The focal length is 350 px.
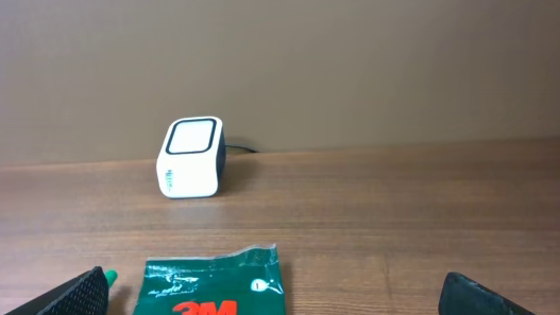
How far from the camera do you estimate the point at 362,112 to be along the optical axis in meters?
0.605

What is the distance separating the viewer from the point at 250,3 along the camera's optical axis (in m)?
0.539

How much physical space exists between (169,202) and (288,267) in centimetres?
23.3

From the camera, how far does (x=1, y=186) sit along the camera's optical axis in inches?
24.21

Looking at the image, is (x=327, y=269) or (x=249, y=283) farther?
(x=327, y=269)

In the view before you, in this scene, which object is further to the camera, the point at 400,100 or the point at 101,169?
the point at 101,169

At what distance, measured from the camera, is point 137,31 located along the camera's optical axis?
1.864 ft

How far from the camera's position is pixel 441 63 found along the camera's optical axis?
56.0 cm

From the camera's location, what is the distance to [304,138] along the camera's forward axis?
24.87 inches

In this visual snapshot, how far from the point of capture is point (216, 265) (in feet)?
1.140

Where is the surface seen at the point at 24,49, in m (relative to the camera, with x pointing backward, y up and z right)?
(-0.592, 0.190, -0.446)

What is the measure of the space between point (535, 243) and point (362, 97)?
326 mm

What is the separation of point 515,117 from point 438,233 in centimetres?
33.5

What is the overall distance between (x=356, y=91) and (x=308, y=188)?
0.642 feet

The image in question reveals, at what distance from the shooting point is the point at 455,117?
59.7cm

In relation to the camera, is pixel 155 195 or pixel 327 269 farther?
pixel 155 195

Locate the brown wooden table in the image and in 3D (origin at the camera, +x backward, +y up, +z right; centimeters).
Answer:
[417, 216], at (-42.5, -7.3, 16.9)

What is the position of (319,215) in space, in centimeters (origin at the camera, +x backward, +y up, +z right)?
(-44.5, -7.5, 5.1)
